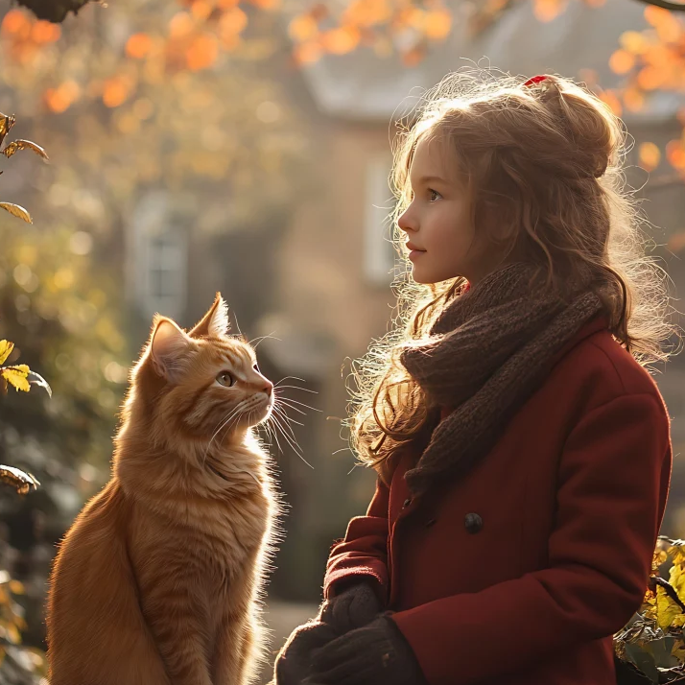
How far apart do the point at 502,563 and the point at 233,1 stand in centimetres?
598

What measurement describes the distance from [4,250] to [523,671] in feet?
14.4

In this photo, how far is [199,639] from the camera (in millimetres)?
1942

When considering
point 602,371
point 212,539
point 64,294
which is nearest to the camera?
point 602,371

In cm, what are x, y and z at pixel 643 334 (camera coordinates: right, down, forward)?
(66, -2, 197)

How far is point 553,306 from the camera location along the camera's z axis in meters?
1.68

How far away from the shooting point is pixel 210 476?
208 cm

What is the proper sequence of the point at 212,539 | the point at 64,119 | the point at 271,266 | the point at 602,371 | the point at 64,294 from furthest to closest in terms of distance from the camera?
the point at 271,266, the point at 64,119, the point at 64,294, the point at 212,539, the point at 602,371

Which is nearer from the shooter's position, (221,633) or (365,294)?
(221,633)

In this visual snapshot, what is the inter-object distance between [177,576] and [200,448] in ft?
0.98

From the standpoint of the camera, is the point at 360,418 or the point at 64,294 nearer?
the point at 360,418

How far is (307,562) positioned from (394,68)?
6706mm

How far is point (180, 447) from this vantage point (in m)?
2.06

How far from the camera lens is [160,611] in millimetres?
1922

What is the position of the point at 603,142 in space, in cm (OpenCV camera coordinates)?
(54, -41, 187)

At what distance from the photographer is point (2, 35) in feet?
25.5

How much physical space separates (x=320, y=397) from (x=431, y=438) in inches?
340

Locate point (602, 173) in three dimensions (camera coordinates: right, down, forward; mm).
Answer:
(545, -355, 1894)

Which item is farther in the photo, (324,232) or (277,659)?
(324,232)

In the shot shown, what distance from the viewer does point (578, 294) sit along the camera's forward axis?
1.73m

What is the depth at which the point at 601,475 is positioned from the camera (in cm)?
152

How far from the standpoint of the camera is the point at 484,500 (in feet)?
5.41

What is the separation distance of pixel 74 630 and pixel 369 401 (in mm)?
829
